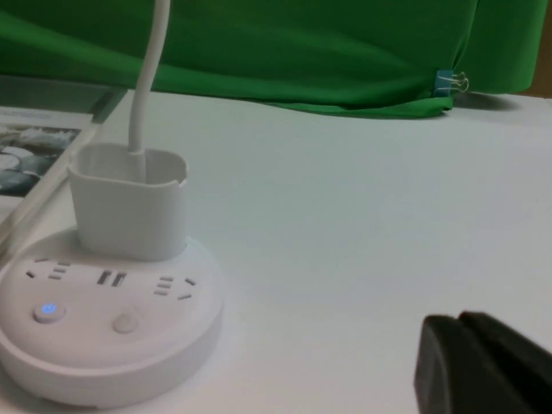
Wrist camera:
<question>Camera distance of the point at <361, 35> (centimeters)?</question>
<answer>62.6 centimeters</answer>
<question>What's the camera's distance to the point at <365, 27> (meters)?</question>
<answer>0.619 meters</answer>
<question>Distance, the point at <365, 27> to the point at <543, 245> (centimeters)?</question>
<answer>32.3 centimeters</answer>
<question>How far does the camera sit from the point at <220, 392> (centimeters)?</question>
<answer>28.6 centimeters</answer>
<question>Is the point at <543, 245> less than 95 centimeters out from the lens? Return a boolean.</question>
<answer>True</answer>
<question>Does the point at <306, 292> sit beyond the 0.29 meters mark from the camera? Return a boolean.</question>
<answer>True</answer>
